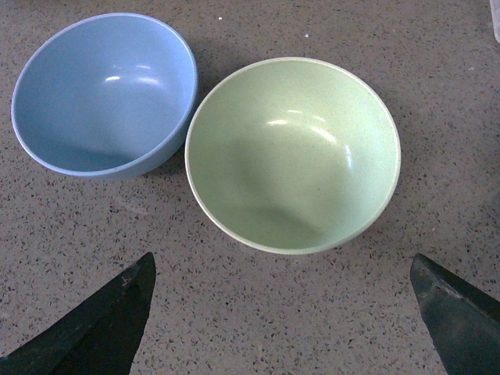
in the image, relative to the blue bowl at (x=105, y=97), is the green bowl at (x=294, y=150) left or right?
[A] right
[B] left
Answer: A
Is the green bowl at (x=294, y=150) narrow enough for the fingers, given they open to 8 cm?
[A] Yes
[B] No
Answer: B
